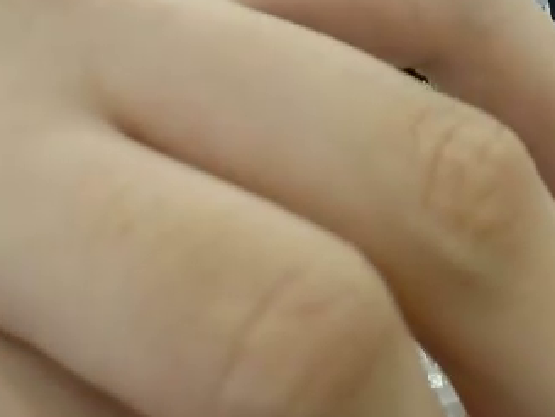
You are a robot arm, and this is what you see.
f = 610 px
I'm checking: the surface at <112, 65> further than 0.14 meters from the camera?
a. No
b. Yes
a
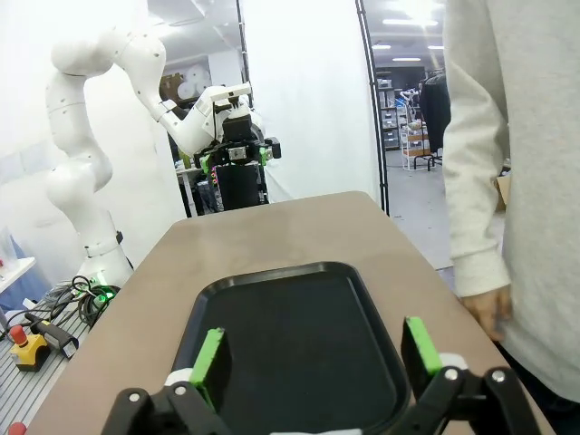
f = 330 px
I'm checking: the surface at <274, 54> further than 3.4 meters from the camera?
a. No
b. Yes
a
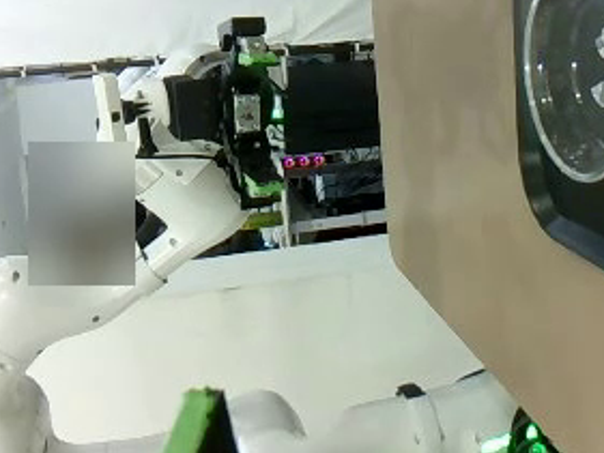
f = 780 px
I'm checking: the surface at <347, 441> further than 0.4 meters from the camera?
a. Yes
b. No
a
